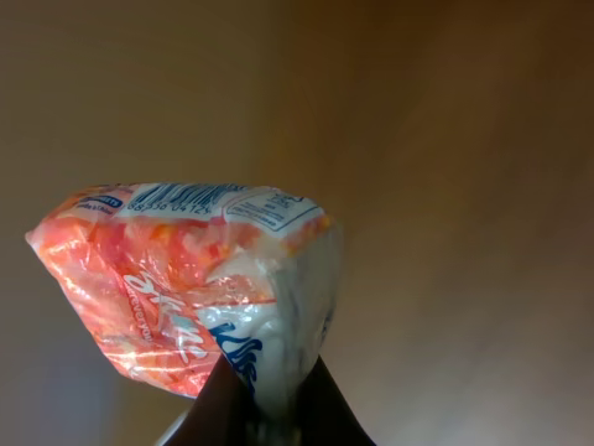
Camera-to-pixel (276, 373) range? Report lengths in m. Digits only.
0.070
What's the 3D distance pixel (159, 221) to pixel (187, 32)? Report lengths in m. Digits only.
0.269
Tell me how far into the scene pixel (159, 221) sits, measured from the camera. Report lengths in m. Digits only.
0.079
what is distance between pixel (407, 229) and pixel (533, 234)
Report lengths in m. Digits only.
0.078
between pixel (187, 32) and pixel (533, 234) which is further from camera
pixel (187, 32)
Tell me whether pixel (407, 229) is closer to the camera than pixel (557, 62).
no
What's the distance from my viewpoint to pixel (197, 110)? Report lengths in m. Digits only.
0.322
